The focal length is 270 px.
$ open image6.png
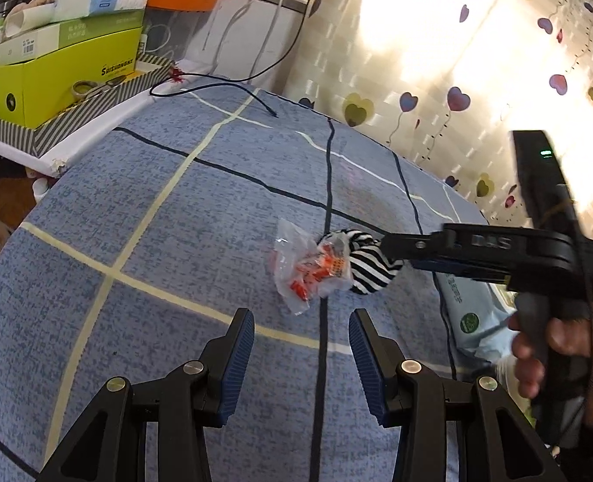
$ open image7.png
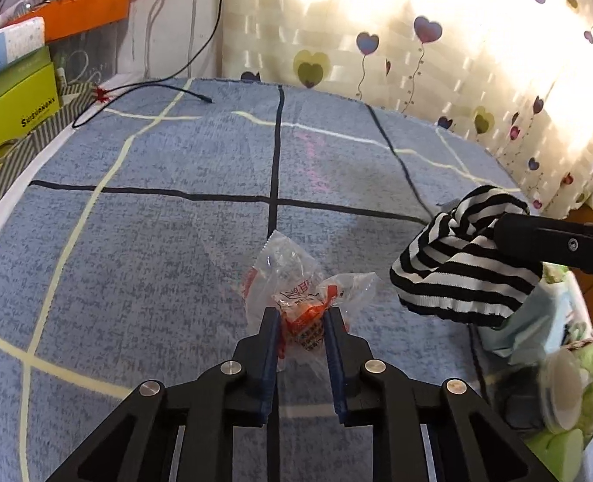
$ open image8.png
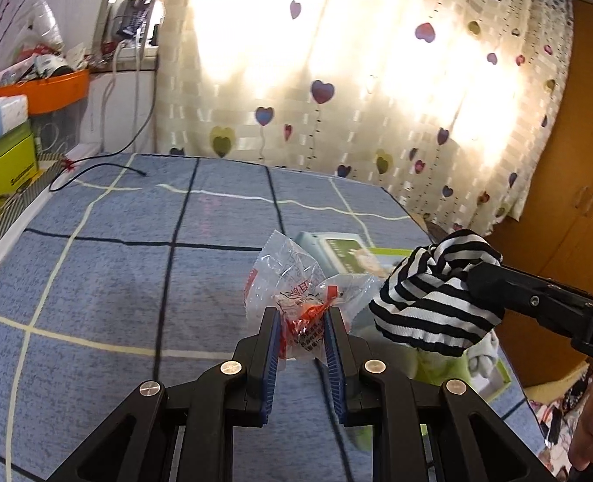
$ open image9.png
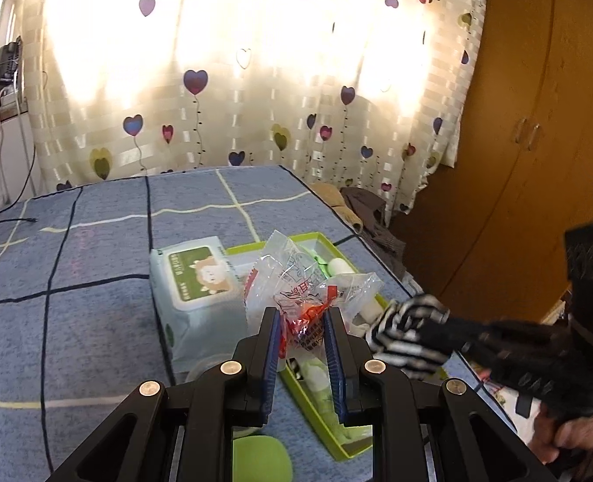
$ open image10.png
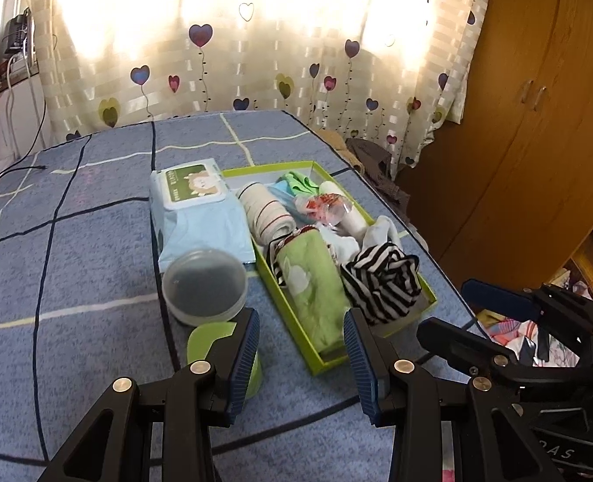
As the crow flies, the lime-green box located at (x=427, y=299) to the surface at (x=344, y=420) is 6.2 inches.
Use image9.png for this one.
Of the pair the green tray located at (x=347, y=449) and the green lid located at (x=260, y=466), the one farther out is the green tray.
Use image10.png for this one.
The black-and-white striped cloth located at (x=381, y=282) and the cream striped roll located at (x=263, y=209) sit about 5.7 inches from each other.
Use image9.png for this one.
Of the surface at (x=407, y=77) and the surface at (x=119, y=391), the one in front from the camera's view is the surface at (x=119, y=391).
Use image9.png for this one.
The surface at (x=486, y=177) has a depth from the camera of 30.5 inches.
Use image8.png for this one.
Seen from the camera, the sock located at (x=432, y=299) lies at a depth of 4.7 inches.
